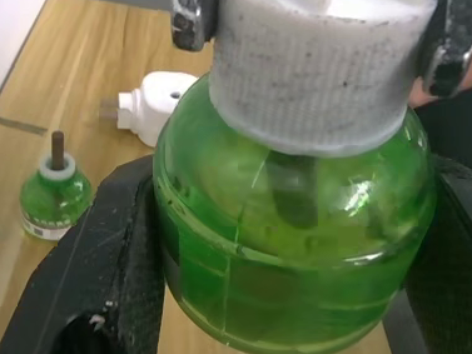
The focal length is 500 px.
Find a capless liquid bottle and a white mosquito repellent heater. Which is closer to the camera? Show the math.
Capless liquid bottle: pixel (54, 195), depth ≈ 29.0 cm
White mosquito repellent heater: pixel (155, 104), depth ≈ 36.6 cm
Comparison: 29.0 < 36.6
Closer to the camera: capless liquid bottle
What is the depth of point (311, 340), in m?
0.077
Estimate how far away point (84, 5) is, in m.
0.524
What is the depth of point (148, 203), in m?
0.073
